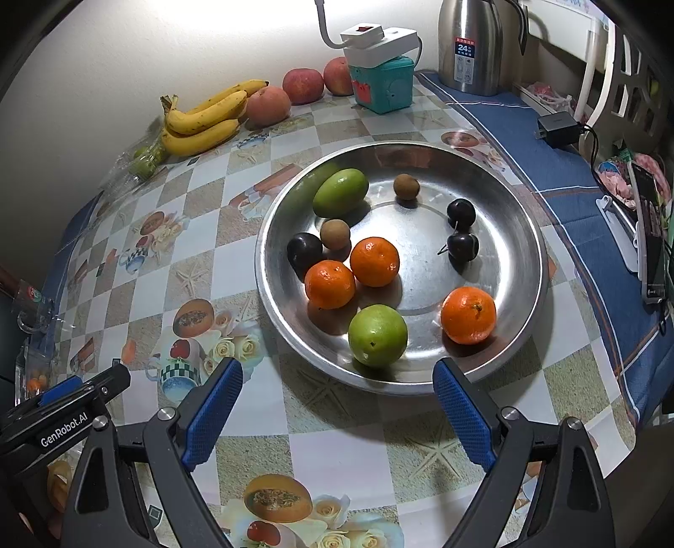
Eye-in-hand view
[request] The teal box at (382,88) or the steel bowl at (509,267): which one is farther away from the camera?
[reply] The teal box.
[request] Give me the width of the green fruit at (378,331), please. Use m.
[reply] 0.035 metres.
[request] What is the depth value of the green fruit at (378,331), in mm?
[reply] 138 millimetres.
